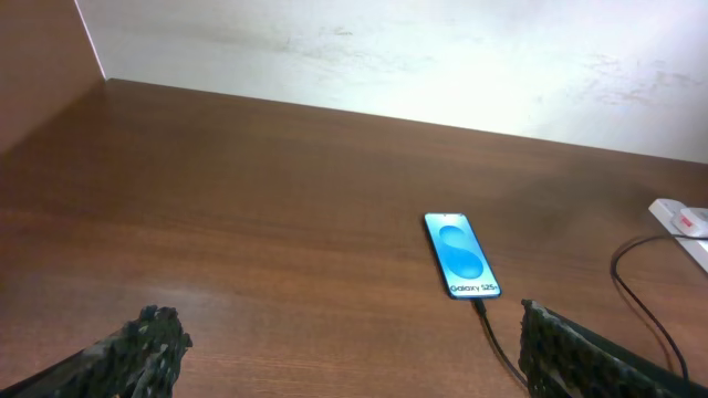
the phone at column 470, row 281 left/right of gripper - right
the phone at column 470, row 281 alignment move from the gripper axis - 6.3in right / 9.8in down
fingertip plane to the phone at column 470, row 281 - 12.8in
